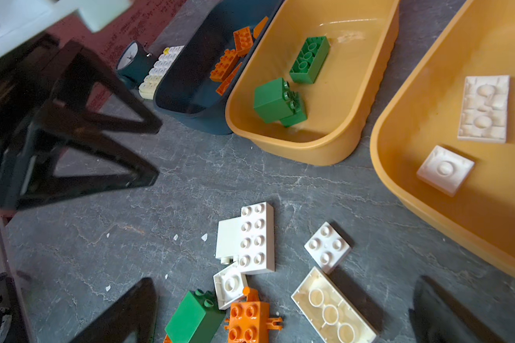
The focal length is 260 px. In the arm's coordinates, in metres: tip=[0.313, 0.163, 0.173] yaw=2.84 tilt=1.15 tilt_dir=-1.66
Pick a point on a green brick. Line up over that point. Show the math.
Green brick: at (197, 319)
Spot straight below the gripper: (359, 327)
Error right in the picture: about -0.145 m
Error up in the picture: about 0.008 m
Picture right, in the arm's axes = (cos(yaw), sin(yaw)) = (cos(2.84), sin(2.84)) = (-0.955, 0.297)
Picture up, in the arm's axes = (-sin(yaw), cos(yaw)) = (-0.297, -0.955)
Move = error right * picture right + error up * picture up = -0.145 * (-0.955, 0.297) + 0.008 * (-0.297, -0.955) = (0.136, -0.051) m
New position = tip + move = (0.313, 0.163) + (0.136, -0.051) = (0.449, 0.112) m
Distance to move = sqrt(0.136^2 + (-0.051)^2) = 0.145 m
Lined up already (within 0.02 m)? 0.145 >= 0.02, so no
